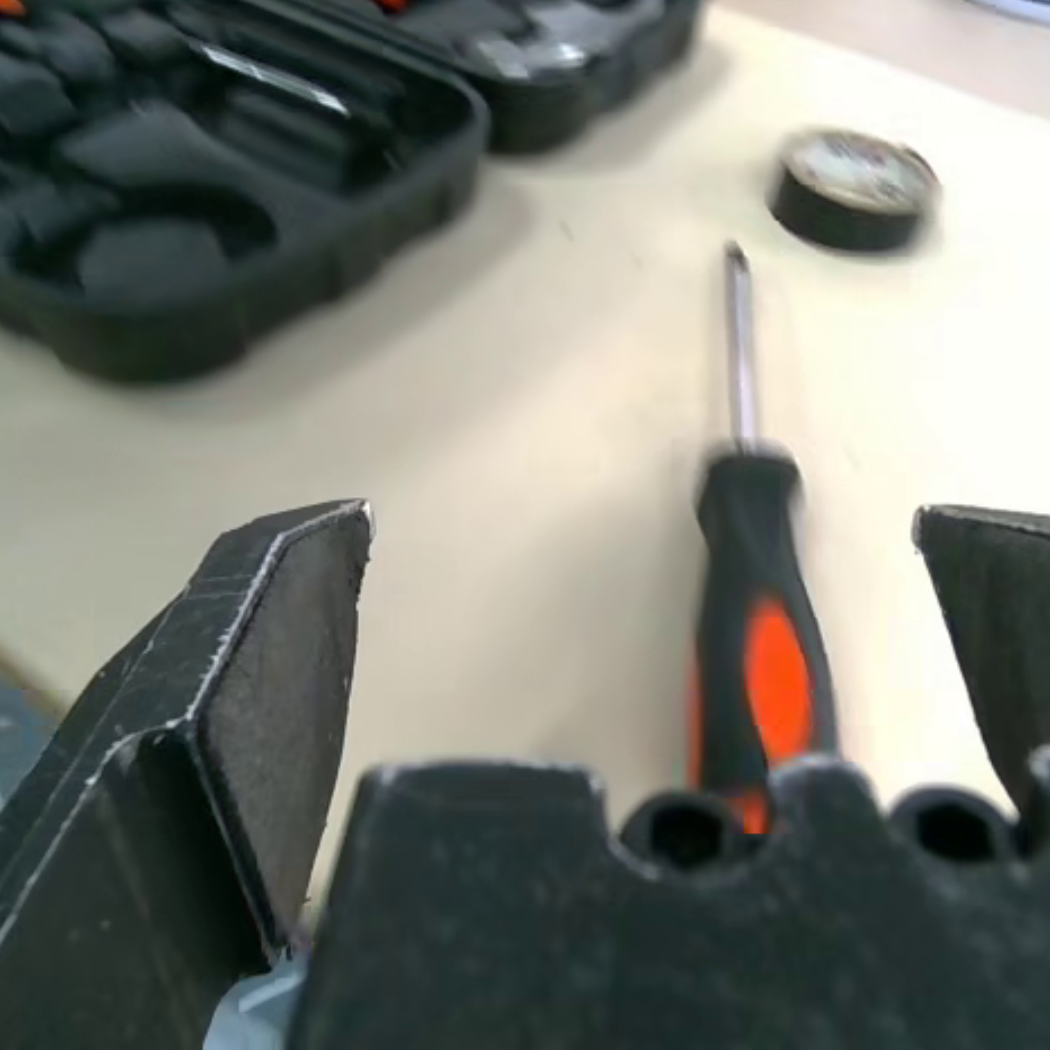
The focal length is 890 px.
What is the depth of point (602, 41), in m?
0.31
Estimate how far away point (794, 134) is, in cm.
31.5
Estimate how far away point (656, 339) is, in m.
0.23
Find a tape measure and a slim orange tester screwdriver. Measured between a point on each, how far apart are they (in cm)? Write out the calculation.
Tape measure: pixel (852, 192), depth ≈ 27.3 cm
Slim orange tester screwdriver: pixel (762, 695), depth ≈ 15.3 cm
Gap across the image ≈ 13.9 cm
Depth gap = 27.3 - 15.3 = 12.0 cm
Straight-line distance = √(gap across the image² + depth gap²) = √(13.9² + 12.0²) = 18.4 cm
